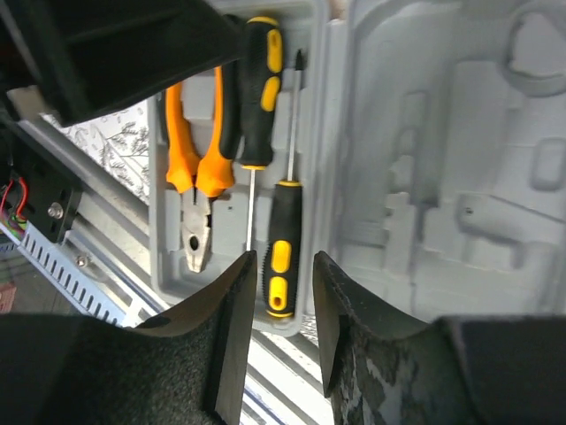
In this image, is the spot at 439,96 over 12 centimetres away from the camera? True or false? True
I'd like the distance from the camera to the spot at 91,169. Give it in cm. The depth at the spot at 91,169 is 30 centimetres.
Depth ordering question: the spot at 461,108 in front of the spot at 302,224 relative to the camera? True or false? True
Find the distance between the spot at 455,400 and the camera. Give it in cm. The distance from the camera to the spot at 455,400 is 3 centimetres.
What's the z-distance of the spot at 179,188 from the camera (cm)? Seen from the camera, the spot at 179,188 lies at a depth of 23 centimetres.
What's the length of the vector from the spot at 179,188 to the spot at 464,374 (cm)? The spot at 464,374 lies at a distance from the spot at 179,188 of about 22 centimetres.
